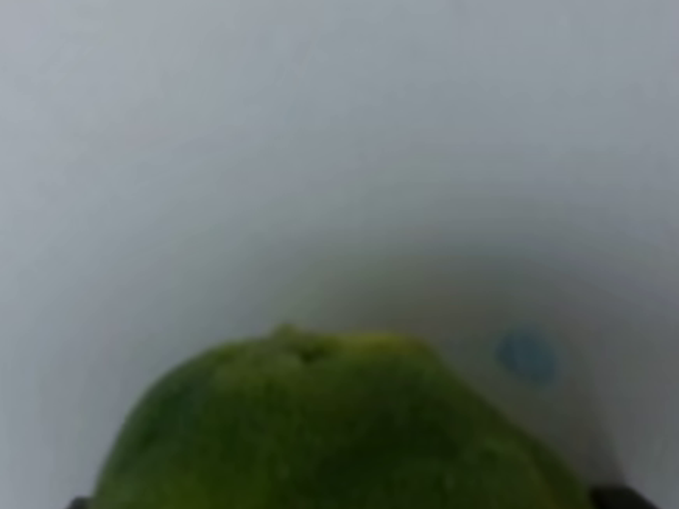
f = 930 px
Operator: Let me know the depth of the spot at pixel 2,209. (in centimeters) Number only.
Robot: 11.4
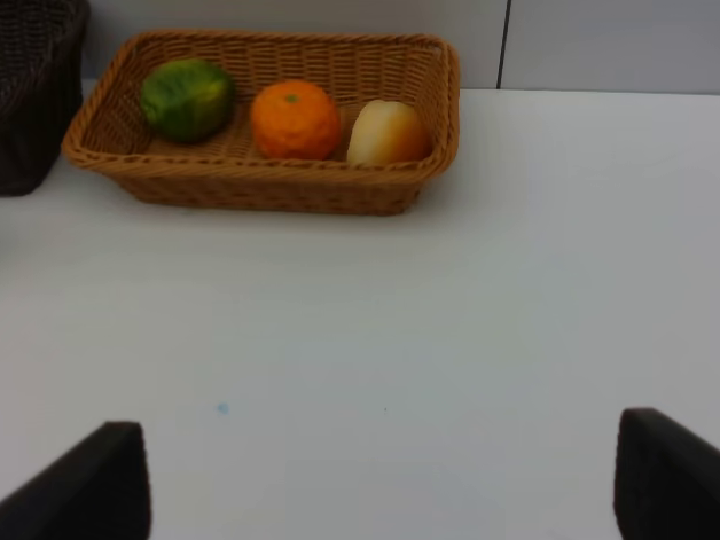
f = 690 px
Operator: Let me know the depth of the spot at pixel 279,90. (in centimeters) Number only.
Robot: 55.7
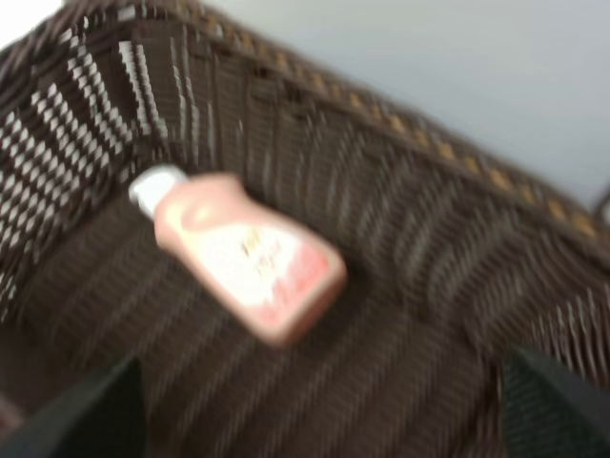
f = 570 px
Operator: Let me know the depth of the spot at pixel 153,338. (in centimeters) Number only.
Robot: 37.8
